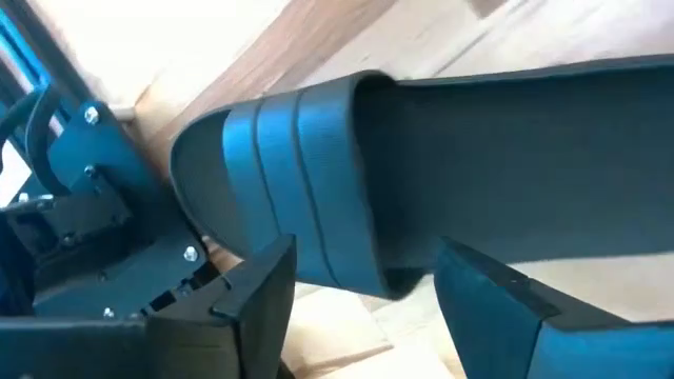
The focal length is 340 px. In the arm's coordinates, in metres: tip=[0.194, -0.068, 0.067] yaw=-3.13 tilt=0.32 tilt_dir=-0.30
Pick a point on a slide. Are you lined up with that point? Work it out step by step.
Slide: at (422, 180)
Spot straight below the gripper: (399, 201)
Gap right in the image ≈ 0.010 m
Gap up in the image ≈ 0.011 m
Image right, in the arm's axes = (cos(yaw), sin(yaw)) = (cos(-3.13), sin(-3.13)) = (-1.000, -0.012)
Image up, in the arm's axes = (-sin(yaw), cos(yaw)) = (0.012, -1.000)
Move = gap right × image right + gap up × image up = 0.010 × (-1.000, -0.012) + 0.011 × (0.012, -1.000) = (-0.010, -0.011) m
Target = tip + move = (0.194, -0.068) + (-0.010, -0.011) = (0.184, -0.079) m
Length of the move = √((-0.010)² + (-0.011)²) = 0.015 m
Lined up (within 0.02 m)? 0.015 < 0.02, so yes
